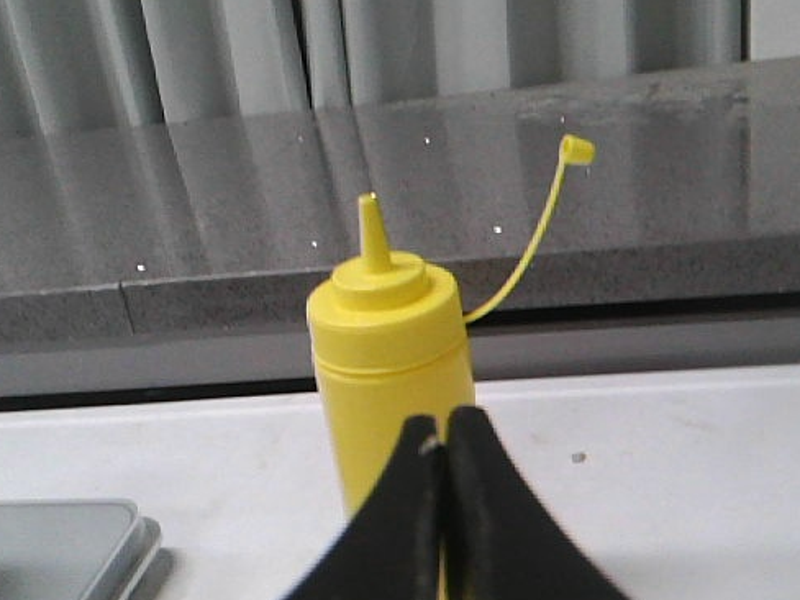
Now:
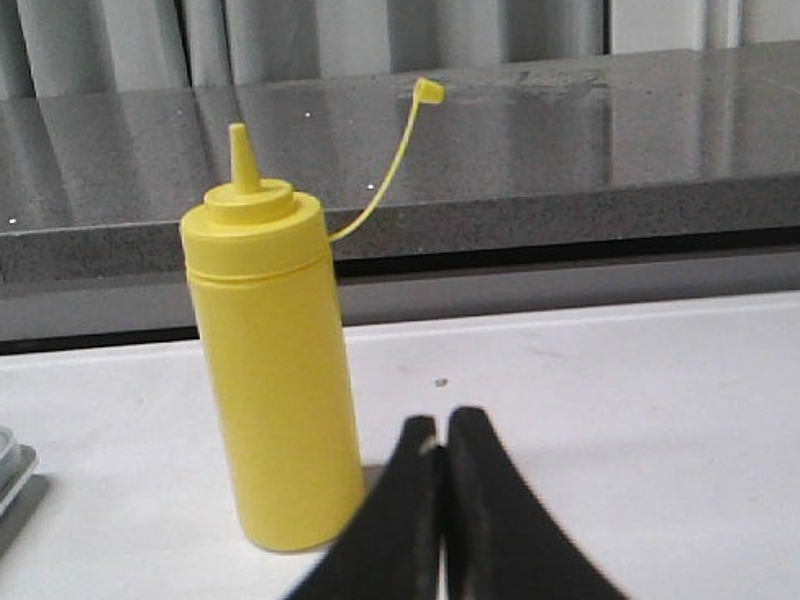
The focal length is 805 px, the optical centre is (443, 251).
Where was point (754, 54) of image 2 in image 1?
out of view
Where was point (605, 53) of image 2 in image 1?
[744, 58]
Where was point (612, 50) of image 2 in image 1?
[751, 54]
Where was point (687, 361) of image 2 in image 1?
out of view
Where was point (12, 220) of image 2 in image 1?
[140, 267]
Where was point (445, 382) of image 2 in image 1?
[582, 458]
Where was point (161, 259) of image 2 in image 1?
[285, 310]
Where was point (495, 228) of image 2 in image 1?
[637, 280]
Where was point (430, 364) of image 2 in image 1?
[565, 434]
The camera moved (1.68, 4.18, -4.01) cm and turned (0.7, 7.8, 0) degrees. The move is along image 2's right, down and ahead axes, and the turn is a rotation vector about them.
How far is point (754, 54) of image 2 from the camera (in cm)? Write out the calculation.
Same point in image 1: out of view, so can't triangulate
Depth ≈ 107.5 cm
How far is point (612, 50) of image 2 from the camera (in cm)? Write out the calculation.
Same point in image 1: (751, 54)
Lens distortion: small
With the camera's turn undone = (751, 54) rotated by (-0.7, -7.8, 0) degrees = (630, 72)
Disparity in y = 72 - 50 = 22 px
Pixels from centre = 72 - 251 = -179 px
Depth = (focal length * move down - pixels from centre * move ahead) / disparity = (805 * 4.18 - (-179) * (-4.01)) / 22 = (3364.9 - 717.79) / 22 = 2647.11 / 22 = 120.3 cm
